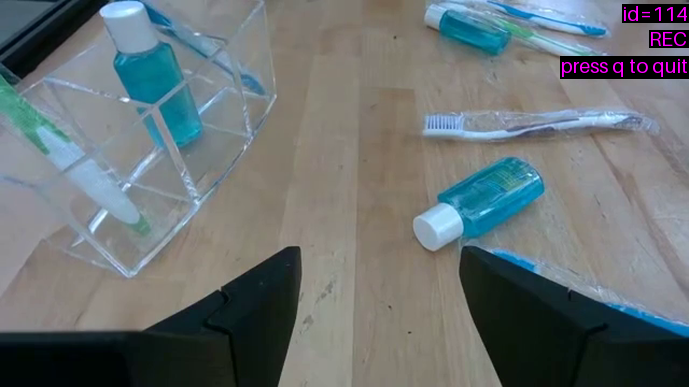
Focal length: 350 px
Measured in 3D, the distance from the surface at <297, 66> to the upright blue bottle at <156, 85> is 0.146 metres.
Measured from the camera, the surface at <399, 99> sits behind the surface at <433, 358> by 0.130 metres.
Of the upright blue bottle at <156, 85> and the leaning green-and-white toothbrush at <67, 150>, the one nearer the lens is the leaning green-and-white toothbrush.
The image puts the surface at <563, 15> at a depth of 0.397 metres.
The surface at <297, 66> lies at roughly 0.328 metres from the camera.
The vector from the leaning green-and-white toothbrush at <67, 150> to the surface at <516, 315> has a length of 0.203 metres.
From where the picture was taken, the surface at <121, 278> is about 0.193 metres away.
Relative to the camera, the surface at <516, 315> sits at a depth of 0.076 metres.
